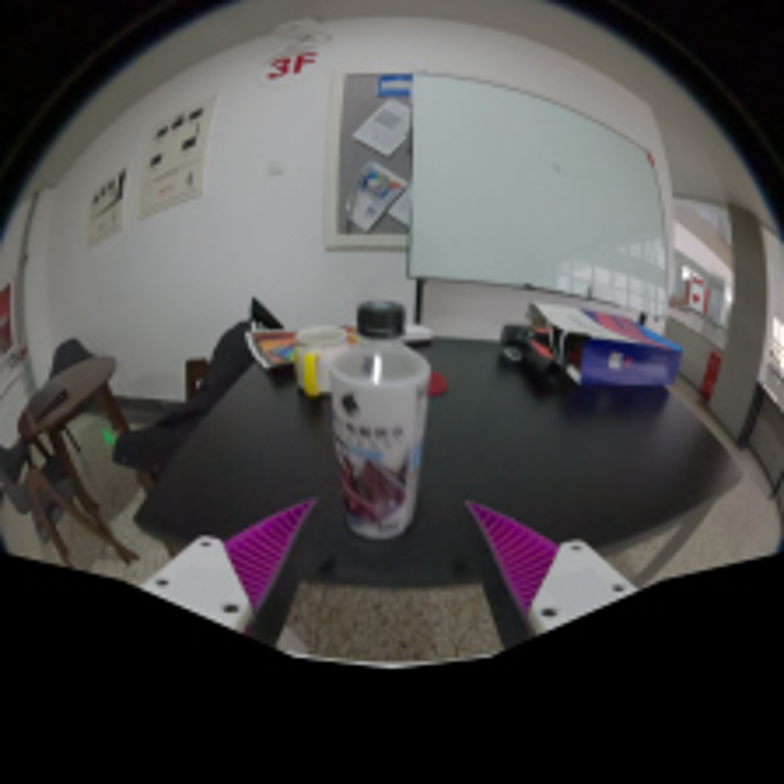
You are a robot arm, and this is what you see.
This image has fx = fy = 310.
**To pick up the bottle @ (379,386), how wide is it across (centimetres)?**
6.0 cm

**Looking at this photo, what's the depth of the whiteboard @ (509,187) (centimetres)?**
82.1 cm

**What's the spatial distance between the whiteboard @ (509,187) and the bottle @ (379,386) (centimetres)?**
103.4 cm

